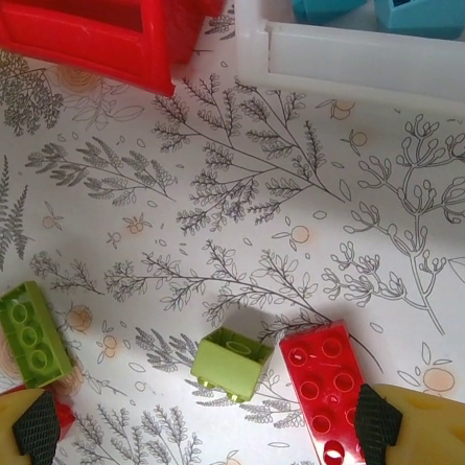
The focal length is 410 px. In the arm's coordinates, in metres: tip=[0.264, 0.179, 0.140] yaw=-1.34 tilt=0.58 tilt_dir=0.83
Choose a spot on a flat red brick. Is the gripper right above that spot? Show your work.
Flat red brick: at (325, 392)
Spot straight below the gripper: (288, 325)
Error right in the image ≈ 0.019 m
Error up in the image ≈ -0.028 m
Image right, in the arm's axes = (cos(yaw), sin(yaw)) = (cos(-1.34), sin(-1.34)) = (0.229, -0.973)
Image up, in the arm's axes = (-sin(yaw), cos(yaw)) = (0.973, 0.229)
Move = error right × image right + error up × image up = 0.019 × (0.229, -0.973) + (-0.028) × (0.973, 0.229) = (-0.023, -0.025) m
Goal = tip + move = (0.264, 0.179) + (-0.023, -0.025) = (0.241, 0.154) m
Distance to move = √((-0.023)² + (-0.025)²) = 0.034 m
Lined up (within 0.02 m)? 0.034 ≥ 0.02, so no
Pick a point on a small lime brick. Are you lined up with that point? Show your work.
Small lime brick: at (230, 363)
Spot straight below the gripper: (288, 325)
Error right in the image ≈ -0.023 m
Error up in the image ≈ -0.014 m
Image right, in the arm's axes = (cos(yaw), sin(yaw)) = (cos(-1.34), sin(-1.34)) = (0.229, -0.973)
Image up, in the arm's axes = (-sin(yaw), cos(yaw)) = (0.973, 0.229)
Move = error right × image right + error up × image up = -0.023 × (0.229, -0.973) + (-0.014) × (0.973, 0.229) = (-0.019, 0.019) m
Goal = tip + move = (0.264, 0.179) + (-0.019, 0.019) = (0.245, 0.198) m
Distance to move = √((-0.019)² + 0.019²) = 0.027 m
Lined up (within 0.02 m)? 0.027 ≥ 0.02, so no
